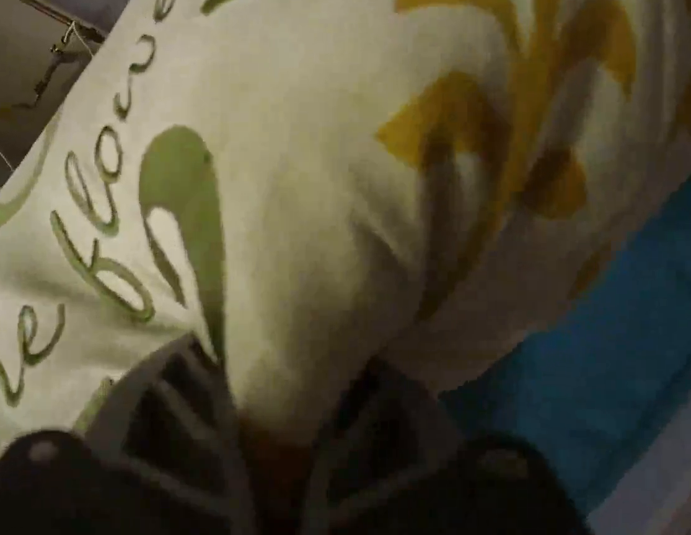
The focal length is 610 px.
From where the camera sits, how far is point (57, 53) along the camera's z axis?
193.5 centimetres

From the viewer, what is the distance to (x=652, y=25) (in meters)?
0.083

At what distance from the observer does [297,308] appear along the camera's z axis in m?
0.092

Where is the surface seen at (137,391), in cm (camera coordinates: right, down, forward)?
(-3.1, 2.0, 9.2)

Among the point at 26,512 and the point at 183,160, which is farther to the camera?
the point at 183,160

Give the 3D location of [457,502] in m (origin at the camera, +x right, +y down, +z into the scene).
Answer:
(0.014, 0.028, 0.076)

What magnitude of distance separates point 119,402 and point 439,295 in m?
0.053

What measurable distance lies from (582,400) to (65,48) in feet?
7.208

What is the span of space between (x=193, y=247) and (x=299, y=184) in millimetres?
25

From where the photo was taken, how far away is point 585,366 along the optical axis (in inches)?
6.35

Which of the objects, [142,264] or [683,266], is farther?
[683,266]

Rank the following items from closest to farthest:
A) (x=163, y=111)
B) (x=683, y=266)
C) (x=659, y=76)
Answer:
(x=659, y=76) → (x=163, y=111) → (x=683, y=266)

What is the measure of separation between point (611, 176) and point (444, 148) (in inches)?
1.11

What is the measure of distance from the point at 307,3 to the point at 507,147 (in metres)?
0.039

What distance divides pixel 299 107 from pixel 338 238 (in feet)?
0.069

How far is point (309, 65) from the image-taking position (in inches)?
3.53

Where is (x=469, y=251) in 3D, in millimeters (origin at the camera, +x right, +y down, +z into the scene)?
(19, -2, 95)

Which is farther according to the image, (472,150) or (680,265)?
(680,265)

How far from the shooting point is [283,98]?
9.1 centimetres

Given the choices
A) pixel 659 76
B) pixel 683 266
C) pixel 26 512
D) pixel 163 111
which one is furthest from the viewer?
pixel 683 266

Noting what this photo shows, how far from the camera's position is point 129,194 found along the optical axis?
11.6cm

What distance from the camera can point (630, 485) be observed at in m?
0.202

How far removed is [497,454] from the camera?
0.274 feet
